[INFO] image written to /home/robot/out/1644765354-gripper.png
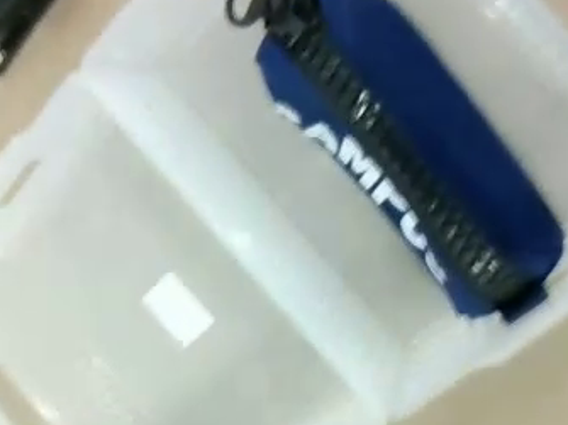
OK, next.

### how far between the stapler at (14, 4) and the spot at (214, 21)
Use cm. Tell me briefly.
Just about 15.0 cm.

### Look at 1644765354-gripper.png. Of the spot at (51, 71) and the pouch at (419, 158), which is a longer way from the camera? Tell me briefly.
The spot at (51, 71) is the more distant one.

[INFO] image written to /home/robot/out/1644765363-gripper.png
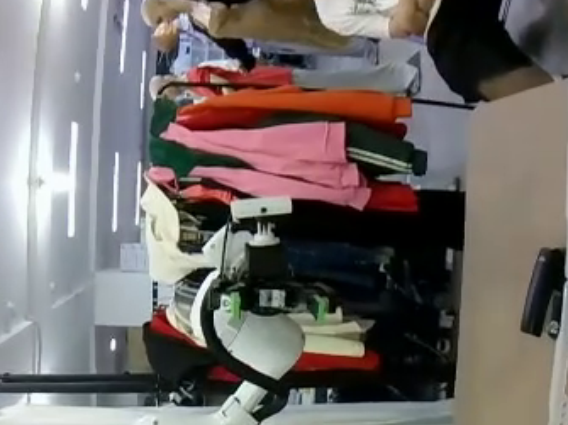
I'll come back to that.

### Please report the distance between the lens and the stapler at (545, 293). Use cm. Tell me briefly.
The camera is 72.1 cm from the stapler at (545, 293).

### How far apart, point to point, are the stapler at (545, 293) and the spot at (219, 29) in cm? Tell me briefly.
Close to 265.4 cm.

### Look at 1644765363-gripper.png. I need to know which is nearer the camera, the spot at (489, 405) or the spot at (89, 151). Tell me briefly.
I'd say the spot at (489, 405).

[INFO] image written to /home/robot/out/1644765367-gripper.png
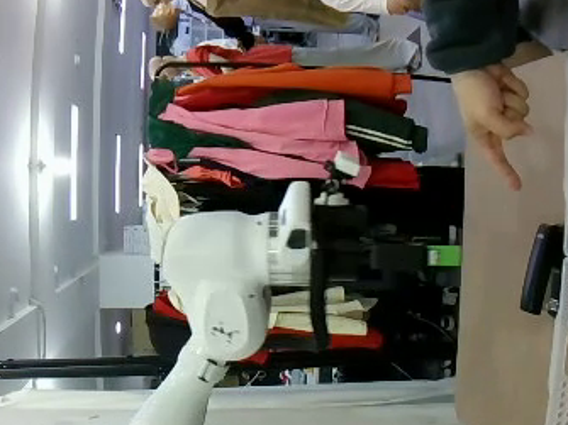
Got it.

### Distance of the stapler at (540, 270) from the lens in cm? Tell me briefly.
About 71.8 cm.

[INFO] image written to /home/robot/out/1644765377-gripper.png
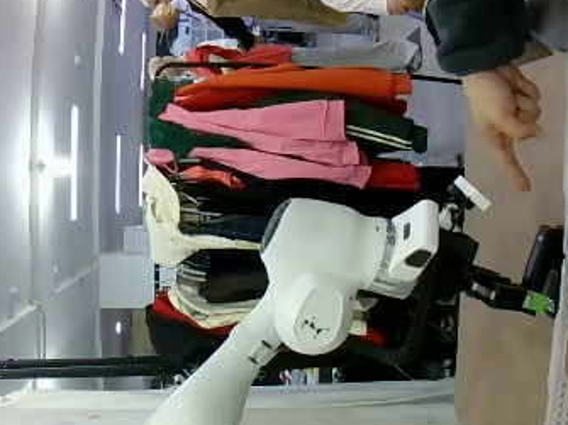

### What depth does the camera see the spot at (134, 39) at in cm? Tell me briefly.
The spot at (134, 39) sits about 679.1 cm away.

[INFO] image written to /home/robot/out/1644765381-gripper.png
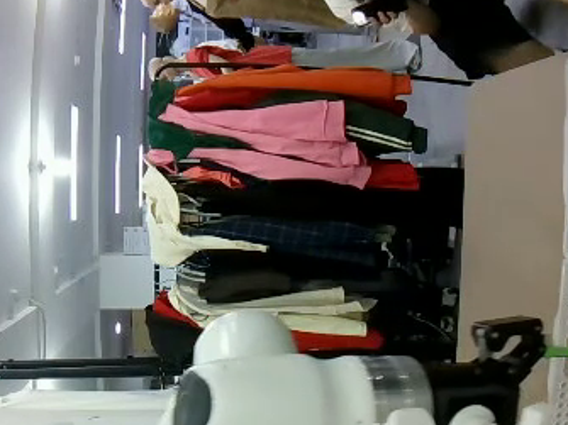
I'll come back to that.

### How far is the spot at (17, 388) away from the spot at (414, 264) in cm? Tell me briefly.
roughly 223.6 cm

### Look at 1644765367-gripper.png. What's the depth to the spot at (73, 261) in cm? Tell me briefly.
It's about 497.6 cm away.

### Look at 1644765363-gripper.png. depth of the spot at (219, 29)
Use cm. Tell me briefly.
307.3 cm or so.

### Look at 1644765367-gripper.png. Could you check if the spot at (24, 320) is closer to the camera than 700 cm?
Yes.

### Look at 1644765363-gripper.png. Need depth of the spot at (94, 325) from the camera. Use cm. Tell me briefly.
Roughly 571.6 cm.

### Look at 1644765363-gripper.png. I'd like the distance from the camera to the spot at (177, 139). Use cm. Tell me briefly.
It's roughly 199.0 cm from the lens.

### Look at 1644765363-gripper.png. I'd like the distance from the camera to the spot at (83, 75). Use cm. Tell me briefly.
Somewhere near 540.7 cm.

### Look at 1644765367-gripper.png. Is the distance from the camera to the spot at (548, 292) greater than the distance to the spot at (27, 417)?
No.

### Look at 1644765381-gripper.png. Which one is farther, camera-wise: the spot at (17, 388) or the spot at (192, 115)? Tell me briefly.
The spot at (17, 388) is deeper.

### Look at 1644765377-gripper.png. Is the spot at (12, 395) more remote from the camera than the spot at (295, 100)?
Yes.

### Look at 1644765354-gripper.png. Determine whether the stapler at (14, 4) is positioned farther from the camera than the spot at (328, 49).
Yes.

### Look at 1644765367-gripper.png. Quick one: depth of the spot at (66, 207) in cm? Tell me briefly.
Roughly 485.3 cm.

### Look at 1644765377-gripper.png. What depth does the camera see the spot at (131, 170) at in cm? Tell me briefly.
Approximately 638.4 cm.

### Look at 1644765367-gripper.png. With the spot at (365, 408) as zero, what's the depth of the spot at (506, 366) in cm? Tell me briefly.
Depth difference is -130.7 cm.

